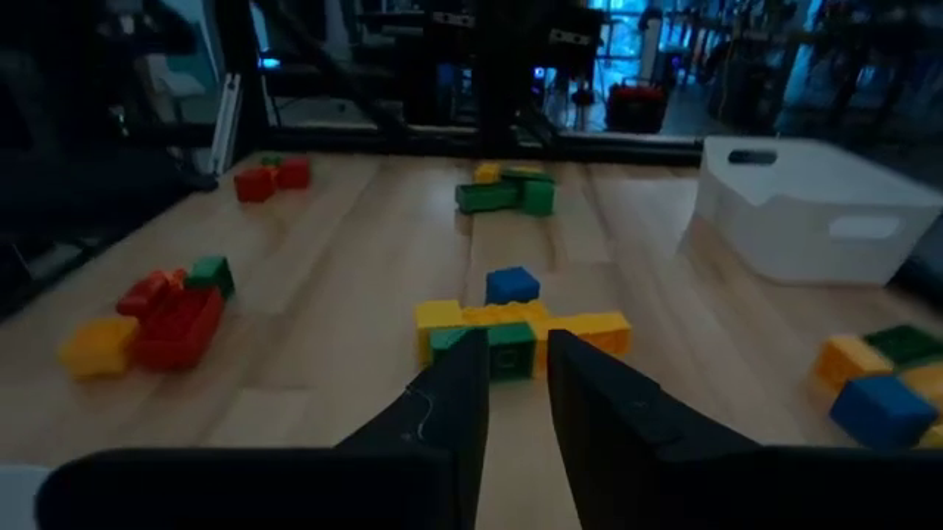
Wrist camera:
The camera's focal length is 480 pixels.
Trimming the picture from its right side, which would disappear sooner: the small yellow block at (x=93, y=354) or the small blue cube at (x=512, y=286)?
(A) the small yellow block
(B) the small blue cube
(B)
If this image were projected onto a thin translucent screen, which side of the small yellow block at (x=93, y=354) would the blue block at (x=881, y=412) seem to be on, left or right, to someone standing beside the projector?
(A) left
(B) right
(B)
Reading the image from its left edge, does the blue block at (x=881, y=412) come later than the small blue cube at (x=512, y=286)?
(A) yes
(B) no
(A)
